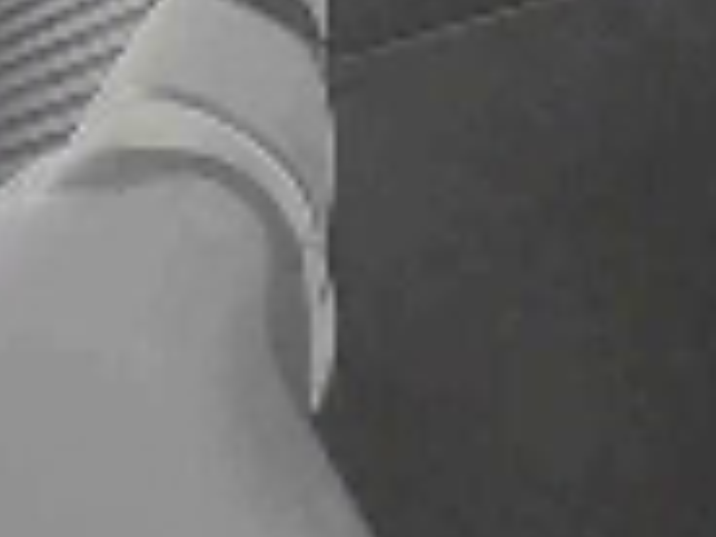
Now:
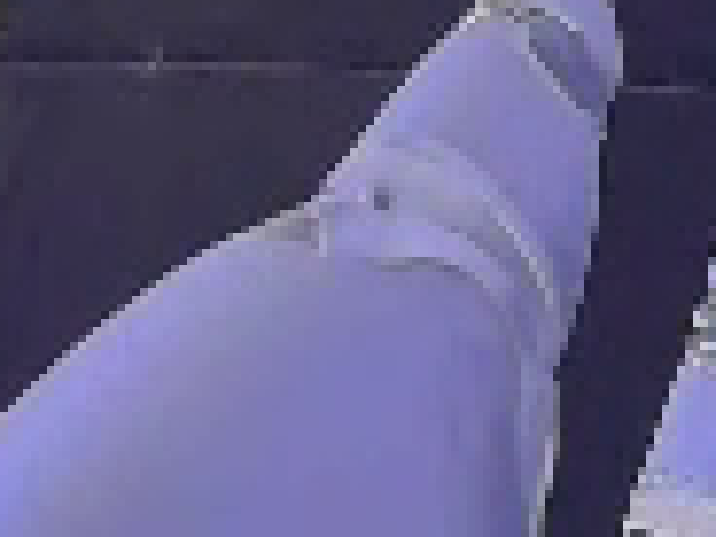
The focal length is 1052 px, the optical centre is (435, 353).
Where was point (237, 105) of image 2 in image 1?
[427, 78]
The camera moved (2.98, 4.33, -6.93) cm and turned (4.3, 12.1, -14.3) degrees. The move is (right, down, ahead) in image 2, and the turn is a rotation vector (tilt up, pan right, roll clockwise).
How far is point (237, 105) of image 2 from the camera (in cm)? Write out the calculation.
Match in image 1: (427, 78)
Lens distortion: too large to triangulate
Depth ~ 98.0 cm
